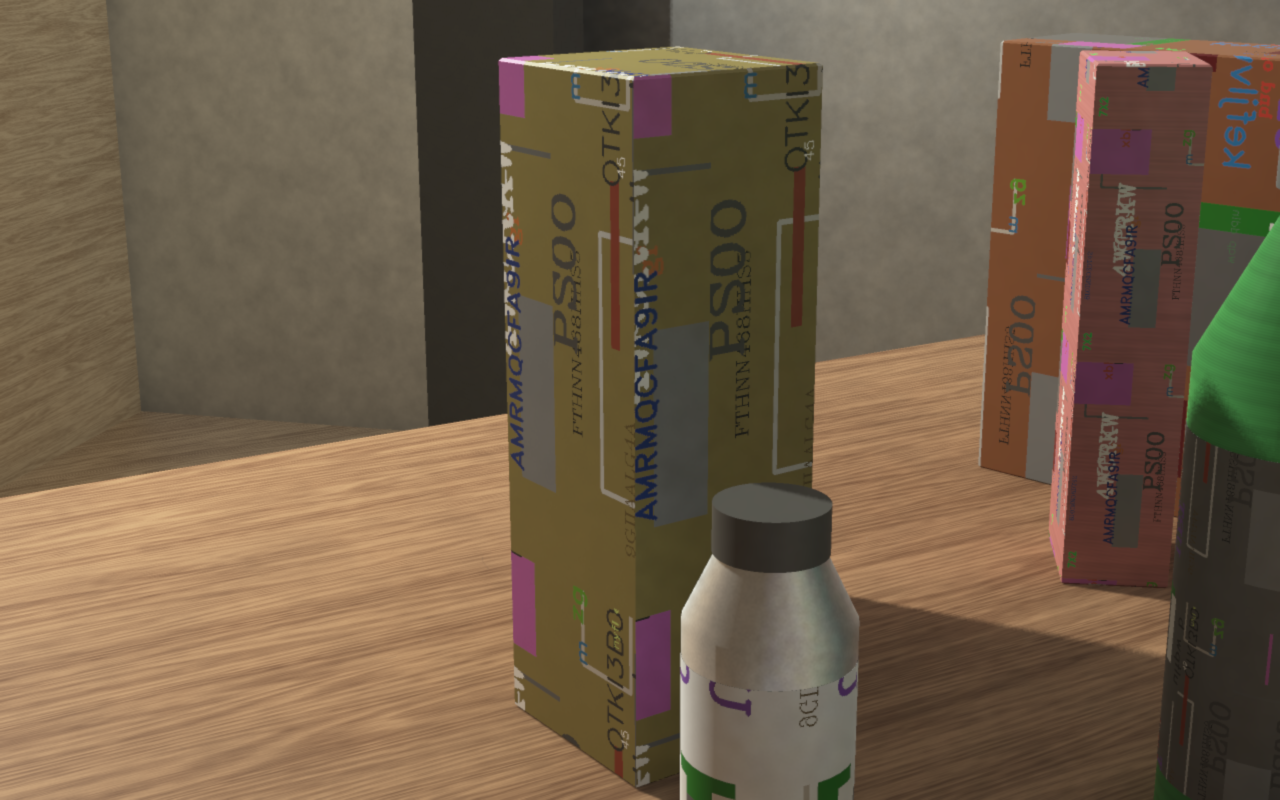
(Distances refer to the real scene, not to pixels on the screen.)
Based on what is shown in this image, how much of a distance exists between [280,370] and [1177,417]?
3320mm

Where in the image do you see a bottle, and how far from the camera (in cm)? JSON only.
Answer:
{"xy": [769, 655], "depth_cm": 42.6}

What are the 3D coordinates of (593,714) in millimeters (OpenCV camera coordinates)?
(-14, 92, 516)

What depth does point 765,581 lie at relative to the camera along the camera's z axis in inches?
16.89

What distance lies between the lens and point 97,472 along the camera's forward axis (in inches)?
138.00

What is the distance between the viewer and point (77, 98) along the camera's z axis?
358.8cm

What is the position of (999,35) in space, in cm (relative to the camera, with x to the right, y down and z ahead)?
(66.3, -67.2, 324.6)

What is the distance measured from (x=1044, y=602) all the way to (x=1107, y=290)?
0.114 m

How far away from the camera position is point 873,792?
1.646 feet

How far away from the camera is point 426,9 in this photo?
130.12 inches

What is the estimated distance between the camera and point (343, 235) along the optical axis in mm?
3680

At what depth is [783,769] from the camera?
43.5 cm

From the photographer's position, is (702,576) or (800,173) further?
(800,173)

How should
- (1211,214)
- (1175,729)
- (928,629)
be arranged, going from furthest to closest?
(1211,214)
(928,629)
(1175,729)

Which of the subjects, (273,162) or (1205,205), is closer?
(1205,205)

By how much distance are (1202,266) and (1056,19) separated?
2.662m

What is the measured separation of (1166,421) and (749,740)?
0.867 feet

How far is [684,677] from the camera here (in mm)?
446
